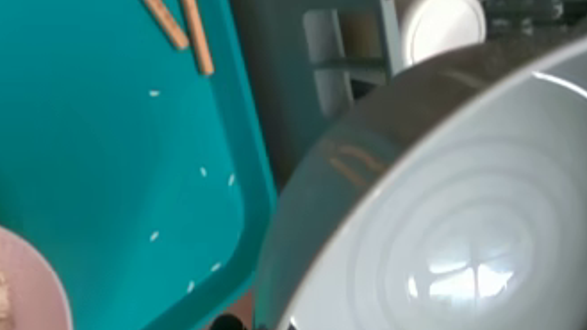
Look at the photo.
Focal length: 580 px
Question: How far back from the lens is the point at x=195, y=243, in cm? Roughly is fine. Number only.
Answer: 34

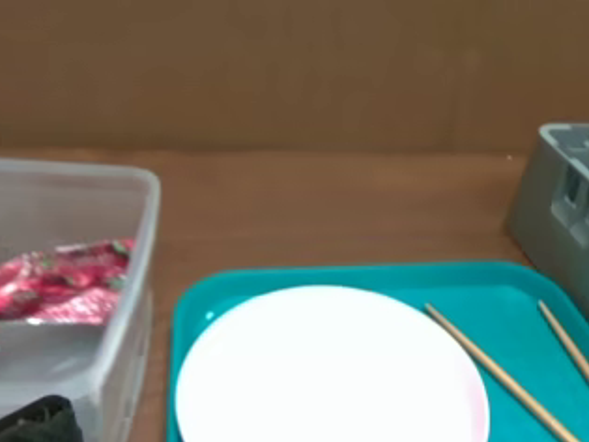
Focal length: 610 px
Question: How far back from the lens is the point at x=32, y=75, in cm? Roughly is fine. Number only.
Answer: 61

